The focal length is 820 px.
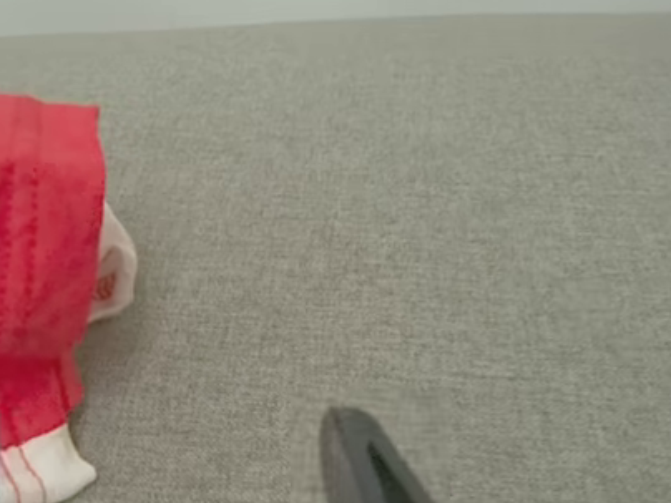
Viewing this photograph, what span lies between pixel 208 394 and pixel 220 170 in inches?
3.68

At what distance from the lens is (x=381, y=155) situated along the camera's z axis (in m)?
0.26

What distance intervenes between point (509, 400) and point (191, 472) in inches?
2.64

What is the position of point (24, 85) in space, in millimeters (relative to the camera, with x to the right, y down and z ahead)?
(-120, -65, 309)

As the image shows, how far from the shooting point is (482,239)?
0.22 m

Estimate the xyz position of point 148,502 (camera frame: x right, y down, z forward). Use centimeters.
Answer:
(-3.6, 4.9, 15.2)

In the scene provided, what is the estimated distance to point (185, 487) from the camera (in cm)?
15.5

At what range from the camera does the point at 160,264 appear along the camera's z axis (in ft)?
0.68

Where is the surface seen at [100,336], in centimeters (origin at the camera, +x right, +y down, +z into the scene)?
(-5.6, 2.0, 18.7)

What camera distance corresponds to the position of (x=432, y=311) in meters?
0.20

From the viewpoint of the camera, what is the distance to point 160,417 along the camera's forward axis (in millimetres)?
168

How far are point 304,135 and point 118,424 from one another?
129 millimetres

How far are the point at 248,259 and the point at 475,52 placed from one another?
0.519ft

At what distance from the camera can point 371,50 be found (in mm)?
332

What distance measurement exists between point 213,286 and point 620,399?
0.09 meters

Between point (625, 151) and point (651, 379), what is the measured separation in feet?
0.32

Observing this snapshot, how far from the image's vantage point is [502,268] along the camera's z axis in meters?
0.21

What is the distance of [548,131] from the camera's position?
0.27m
